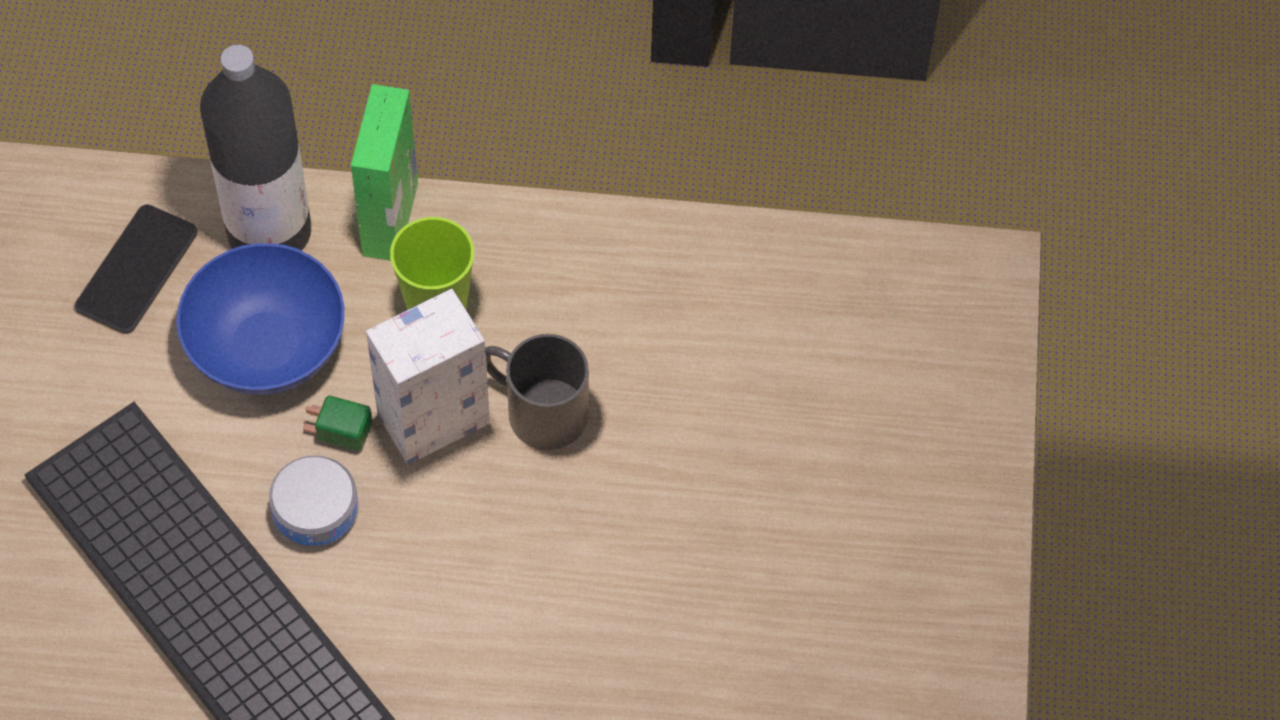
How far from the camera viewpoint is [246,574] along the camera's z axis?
277.4 cm

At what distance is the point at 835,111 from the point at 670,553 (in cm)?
142.5

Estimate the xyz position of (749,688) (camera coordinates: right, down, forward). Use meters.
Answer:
(0.104, 0.312, 2.745)

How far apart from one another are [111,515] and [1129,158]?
1806 millimetres

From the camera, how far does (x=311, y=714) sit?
2.707 meters

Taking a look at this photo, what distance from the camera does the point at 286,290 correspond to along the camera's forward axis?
2.928 meters

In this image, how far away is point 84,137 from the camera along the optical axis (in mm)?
4063

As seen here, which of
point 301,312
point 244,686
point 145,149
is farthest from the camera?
point 145,149

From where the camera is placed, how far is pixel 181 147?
13.314ft

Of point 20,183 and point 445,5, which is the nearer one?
point 20,183

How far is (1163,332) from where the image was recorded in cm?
394.3

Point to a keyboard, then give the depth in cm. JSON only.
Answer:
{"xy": [196, 579], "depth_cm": 277.4}

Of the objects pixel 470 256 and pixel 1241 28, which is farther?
pixel 1241 28

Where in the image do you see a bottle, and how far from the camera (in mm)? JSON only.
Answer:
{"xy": [255, 154], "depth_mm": 2773}

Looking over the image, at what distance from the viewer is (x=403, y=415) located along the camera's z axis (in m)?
2.759

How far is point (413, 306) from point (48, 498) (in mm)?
403

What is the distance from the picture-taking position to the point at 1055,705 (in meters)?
3.681

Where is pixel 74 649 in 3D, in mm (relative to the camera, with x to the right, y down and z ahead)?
(-539, 276, 2753)

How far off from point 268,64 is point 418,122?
0.238m
